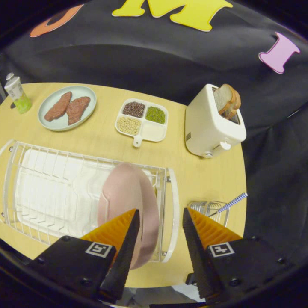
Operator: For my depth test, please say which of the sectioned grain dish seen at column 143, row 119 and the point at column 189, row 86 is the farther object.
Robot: point at column 189, row 86
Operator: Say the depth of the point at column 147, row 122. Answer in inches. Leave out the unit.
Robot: 17.1
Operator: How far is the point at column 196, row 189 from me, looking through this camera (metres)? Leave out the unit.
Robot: 0.392
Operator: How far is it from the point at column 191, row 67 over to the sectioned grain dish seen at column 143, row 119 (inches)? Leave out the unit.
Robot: 12.3
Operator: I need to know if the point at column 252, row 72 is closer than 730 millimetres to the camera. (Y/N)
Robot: Y
